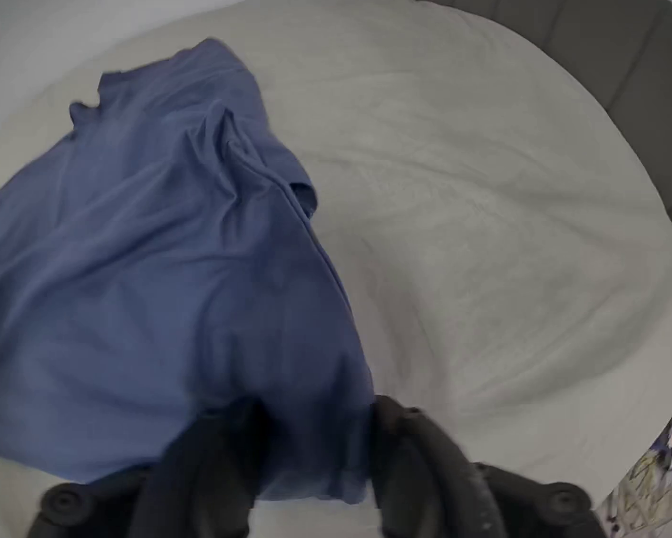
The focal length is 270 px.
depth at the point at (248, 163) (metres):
0.197
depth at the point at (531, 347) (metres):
0.112
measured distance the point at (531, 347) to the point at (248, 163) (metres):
0.225
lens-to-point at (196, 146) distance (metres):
0.209
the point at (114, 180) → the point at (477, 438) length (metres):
0.351
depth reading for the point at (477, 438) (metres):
0.095
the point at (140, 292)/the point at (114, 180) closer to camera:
point at (140, 292)
